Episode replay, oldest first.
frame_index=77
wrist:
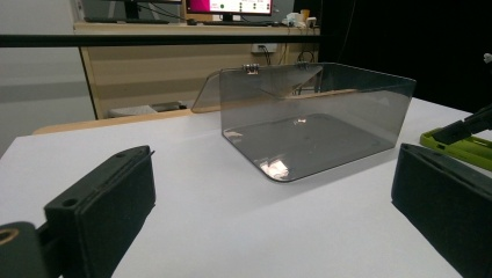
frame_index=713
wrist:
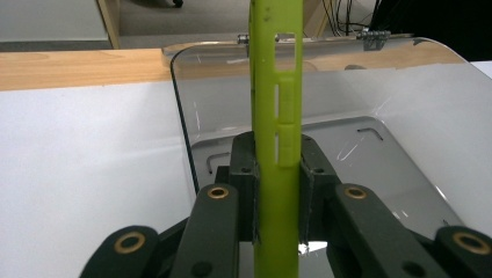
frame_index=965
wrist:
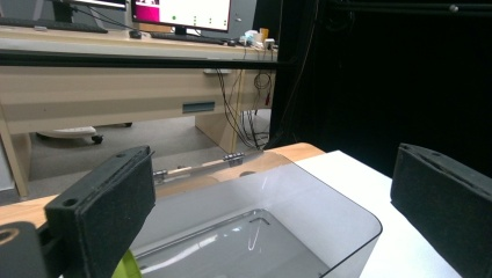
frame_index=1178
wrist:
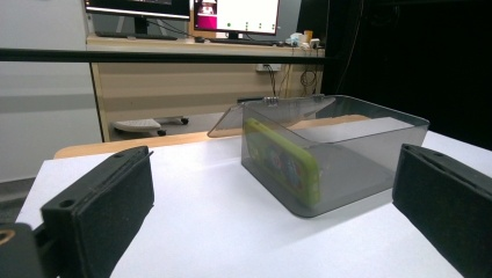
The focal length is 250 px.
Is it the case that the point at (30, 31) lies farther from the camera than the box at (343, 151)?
Yes.
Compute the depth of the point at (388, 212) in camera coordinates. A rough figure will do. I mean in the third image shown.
Close to 413 mm.
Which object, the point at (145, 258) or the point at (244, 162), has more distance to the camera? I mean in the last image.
I think the point at (244, 162).
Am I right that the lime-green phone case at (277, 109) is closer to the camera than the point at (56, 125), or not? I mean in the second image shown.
Yes.
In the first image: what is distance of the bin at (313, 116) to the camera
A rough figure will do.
258 mm from the camera.
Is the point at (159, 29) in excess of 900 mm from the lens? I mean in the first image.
Yes.
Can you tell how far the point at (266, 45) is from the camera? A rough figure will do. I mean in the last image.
1711 mm or so.
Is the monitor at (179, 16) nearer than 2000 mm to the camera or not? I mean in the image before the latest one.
Yes.
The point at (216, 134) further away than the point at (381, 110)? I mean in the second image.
No.
